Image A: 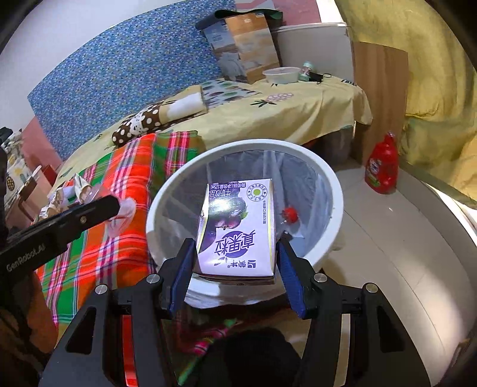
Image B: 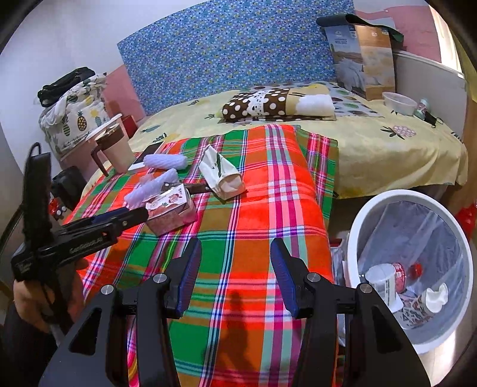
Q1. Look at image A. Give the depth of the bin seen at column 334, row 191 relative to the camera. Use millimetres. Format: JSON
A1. {"answer_mm": 177}

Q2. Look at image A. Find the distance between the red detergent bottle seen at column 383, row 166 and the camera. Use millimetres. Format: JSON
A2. {"answer_mm": 630}

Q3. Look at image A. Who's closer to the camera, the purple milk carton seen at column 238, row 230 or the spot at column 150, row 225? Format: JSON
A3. {"answer": "purple milk carton seen at column 238, row 230"}

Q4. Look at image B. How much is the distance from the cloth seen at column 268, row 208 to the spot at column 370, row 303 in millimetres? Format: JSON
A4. {"answer_mm": 190}

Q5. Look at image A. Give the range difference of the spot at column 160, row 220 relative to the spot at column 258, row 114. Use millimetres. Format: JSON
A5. {"answer_mm": -356}

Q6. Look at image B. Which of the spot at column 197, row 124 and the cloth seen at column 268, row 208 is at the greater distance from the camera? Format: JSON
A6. {"answer": "spot at column 197, row 124"}

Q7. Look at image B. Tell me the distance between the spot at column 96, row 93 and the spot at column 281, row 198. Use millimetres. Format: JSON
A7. {"answer_mm": 1372}

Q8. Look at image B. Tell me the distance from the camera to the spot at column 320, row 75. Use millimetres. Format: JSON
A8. {"answer_mm": 1049}

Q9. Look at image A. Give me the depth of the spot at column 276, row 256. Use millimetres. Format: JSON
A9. {"answer_mm": 106}

